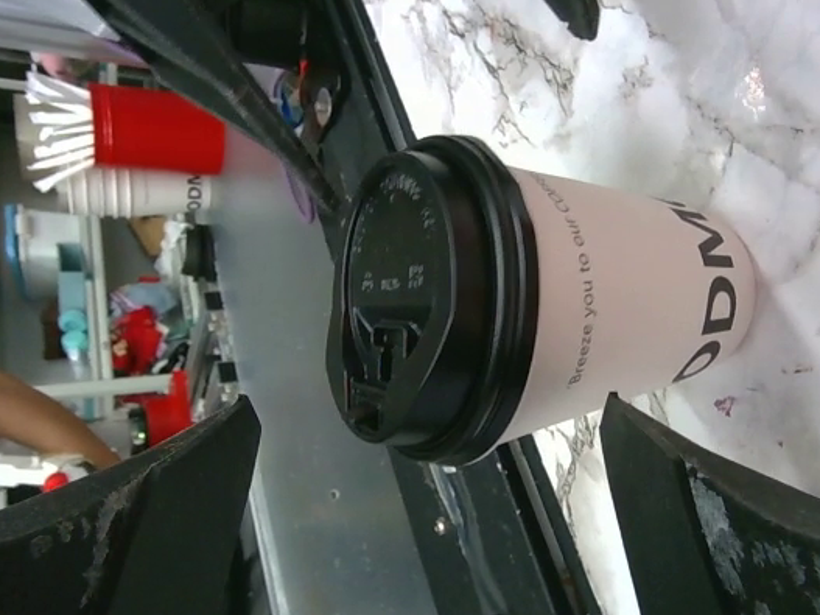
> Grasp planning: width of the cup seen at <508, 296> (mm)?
Just about 77 mm.
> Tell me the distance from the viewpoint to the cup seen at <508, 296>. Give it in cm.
The cup seen at <508, 296> sits about 13.9 cm away.
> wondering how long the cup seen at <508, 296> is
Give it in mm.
Approximately 120 mm.
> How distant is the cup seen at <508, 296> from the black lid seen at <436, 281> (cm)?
Just about 1.8 cm.
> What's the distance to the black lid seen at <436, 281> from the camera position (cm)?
Close to 14.6 cm.
